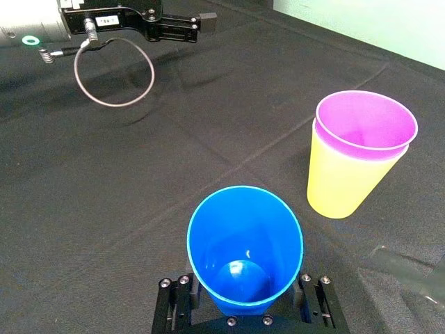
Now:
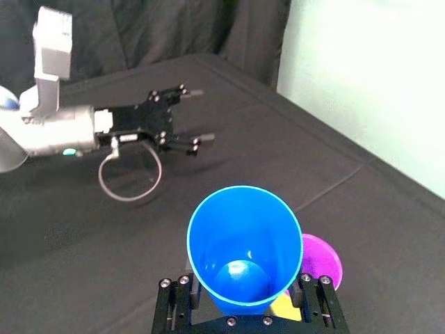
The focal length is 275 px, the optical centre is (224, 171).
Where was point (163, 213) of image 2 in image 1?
[162, 127]
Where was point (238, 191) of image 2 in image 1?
moved
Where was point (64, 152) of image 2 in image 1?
[24, 41]
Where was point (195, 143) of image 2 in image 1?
[193, 22]
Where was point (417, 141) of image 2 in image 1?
[434, 55]
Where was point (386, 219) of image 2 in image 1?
[428, 110]
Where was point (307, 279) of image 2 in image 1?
on the gripper
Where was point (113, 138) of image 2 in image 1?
[87, 18]
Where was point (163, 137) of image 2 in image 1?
[151, 14]
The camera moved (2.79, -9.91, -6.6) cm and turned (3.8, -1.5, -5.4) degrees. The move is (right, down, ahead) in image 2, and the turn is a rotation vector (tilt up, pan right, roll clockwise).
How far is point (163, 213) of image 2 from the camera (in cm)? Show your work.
Same point in image 1: (162, 127)
Lens distortion: small
Without the rotation = (162, 127) rotated by (-3.8, 1.5, 5.4) degrees = (174, 140)
Shift in y = 140 - 213 = -73 px
Pixels from centre = 140 - 171 = -31 px
Depth = (focal length · move down - pixels from centre · move ahead) / shift = (275 · (-9.91) - (-31) · (-6.6)) / (-73) = (-2725.25 - 204.6) / (-73) = -2929.85 / (-73) = 40.1 cm
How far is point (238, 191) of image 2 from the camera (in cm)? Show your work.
Same point in image 1: it moved, so can't triangulate
Depth ≈ 16.8 cm
